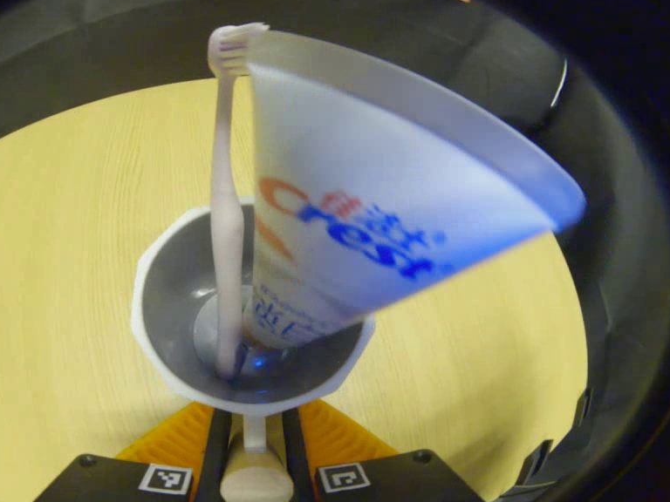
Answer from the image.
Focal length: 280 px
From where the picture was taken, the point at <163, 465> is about 49 millimeters away.
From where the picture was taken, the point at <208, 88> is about 322 millimeters away.
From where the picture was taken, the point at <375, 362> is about 199 millimeters away.
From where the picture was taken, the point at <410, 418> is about 185 millimeters away.
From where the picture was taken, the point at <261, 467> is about 64 millimeters away.
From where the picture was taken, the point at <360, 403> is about 179 millimeters away.
